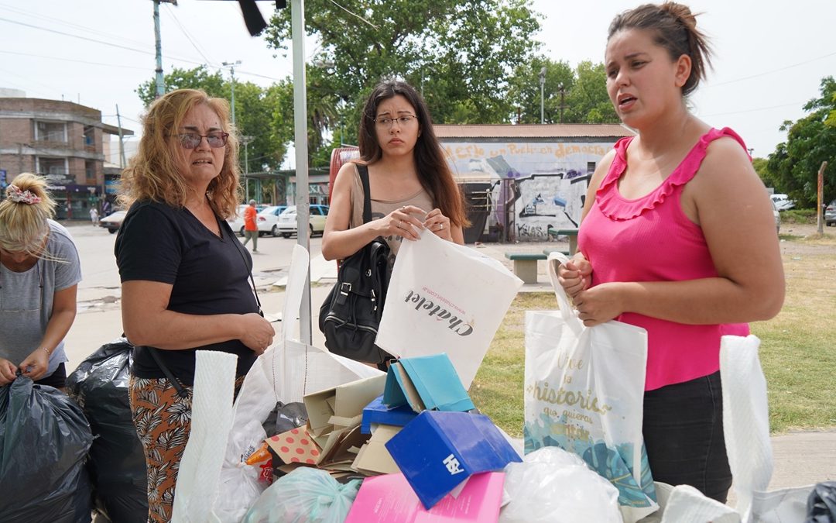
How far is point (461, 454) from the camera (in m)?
1.15
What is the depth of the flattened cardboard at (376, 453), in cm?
126.7
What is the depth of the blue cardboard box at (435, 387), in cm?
134.2
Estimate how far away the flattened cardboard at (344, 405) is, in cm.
155.3
